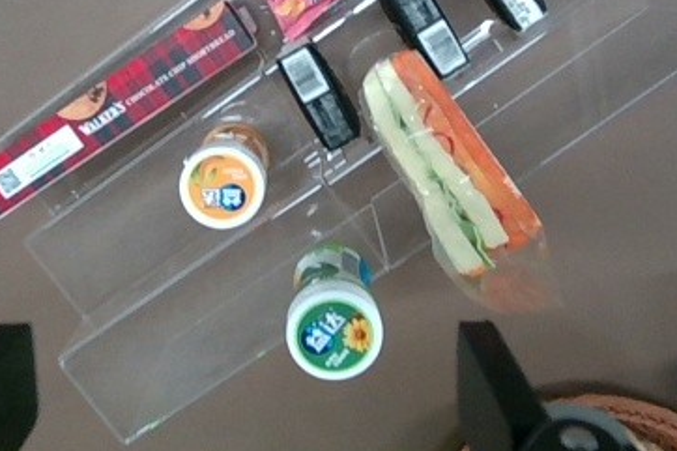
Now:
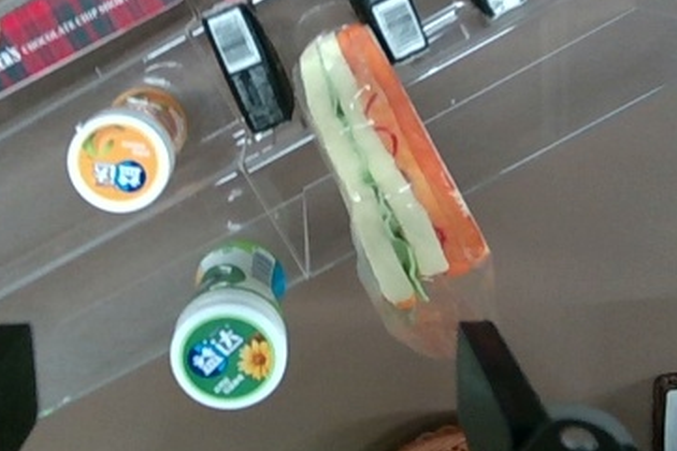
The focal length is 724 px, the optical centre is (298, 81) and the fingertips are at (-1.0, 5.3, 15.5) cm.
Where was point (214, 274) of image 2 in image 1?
[311, 271]
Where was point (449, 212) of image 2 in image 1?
[503, 195]
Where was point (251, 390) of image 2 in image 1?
[356, 361]
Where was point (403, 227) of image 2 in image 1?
[466, 211]
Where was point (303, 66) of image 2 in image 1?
[366, 89]
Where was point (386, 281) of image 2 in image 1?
[458, 256]
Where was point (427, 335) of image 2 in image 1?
[498, 299]
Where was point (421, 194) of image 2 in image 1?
[479, 183]
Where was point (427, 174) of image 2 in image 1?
[481, 167]
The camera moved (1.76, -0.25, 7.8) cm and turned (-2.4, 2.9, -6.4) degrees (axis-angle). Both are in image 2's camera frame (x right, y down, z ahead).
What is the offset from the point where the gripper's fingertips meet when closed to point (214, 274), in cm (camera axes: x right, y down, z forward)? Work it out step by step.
Match in image 1: (311, 271)
Lens distortion: small
With the camera's turn undone = (311, 271) rotated by (2.4, -2.9, 6.4) degrees = (255, 237)
Parallax in x = 255 − 214 = 41 px
Pixels from centre = 255 − 298 = -43 px
Depth = (focal length × move right − pixels from centre × move ahead) ÷ parallax = (724 × 1.76 − (-43) × 7.8) ÷ 41 = (1274.24 − (-335.4)) ÷ 41 = 1609.64 ÷ 41 = 39.3 cm
Right of the camera = (x − centre x) × depth ÷ focal length = (214 − 298) × 39.3 ÷ 724 = -4.6 cm
Down from the camera = (y − centre y) × depth ÷ focal length = (274 − 81) × 39.3 ÷ 724 = 10.5 cm
From the fingertips = (right, down, depth) − fingertips = (-4.6, 10.5, 39.3) − (-1.0, 5.3, 15.5) = (-3.6, 5.2, 23.8) cm
Between the fingers? no
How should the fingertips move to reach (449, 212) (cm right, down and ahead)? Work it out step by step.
Match in image 1: (503, 195)
Lens distortion: small
With the camera's turn undone = (503, 195) rotated by (2.4, -2.9, 6.4) degrees = (451, 183)
Parallax in y = 183 − 212 = -29 px
Pixels from centre = 183 − 81 = 102 px
Depth = (focal length × move down − pixels from centre × move ahead) ÷ parallax = (724 × (-0.25) − 102 × 7.8) ÷ (-29) = (-181 − 795.6) ÷ (-29) = -976.6 ÷ (-29) = 33.7 cm
Right of the camera = (x − centre x) × depth ÷ focal length = (449 − 298) × 33.7 ÷ 724 = 7.0 cm
Down from the camera = (y − centre y) × depth ÷ focal length = (212 − 81) × 33.7 ÷ 724 = 6.1 cm
From the fingertips = (right, down, depth) − fingertips = (7.0, 6.1, 33.7) − (-1.0, 5.3, 15.5) = (8.0, 0.8, 18.2) cm
Between the fingers? no
